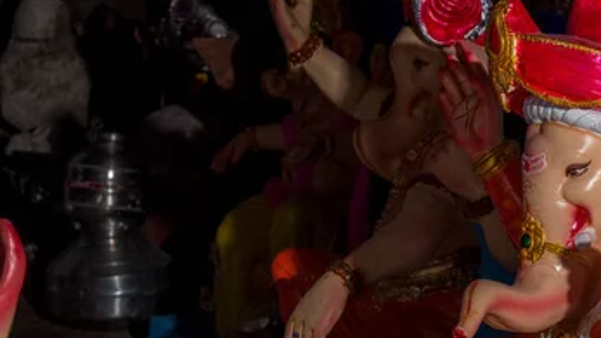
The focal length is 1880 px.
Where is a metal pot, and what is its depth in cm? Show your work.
Pixel: (106, 243)
Edge pixels: (104, 325), (108, 134)
Span in the image = √((108 − 104)² + (325 − 134)²) = 191 px
Real span ≈ 44.8 cm
Depth = focal length × real span ÷ span in the image = 1880 × 44.8 ÷ 191 = 441.0 cm
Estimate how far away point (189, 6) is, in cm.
479.8
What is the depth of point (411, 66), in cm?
286.5
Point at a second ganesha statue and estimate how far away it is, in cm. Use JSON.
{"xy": [413, 219], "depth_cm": 281.9}
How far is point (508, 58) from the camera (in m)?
2.177
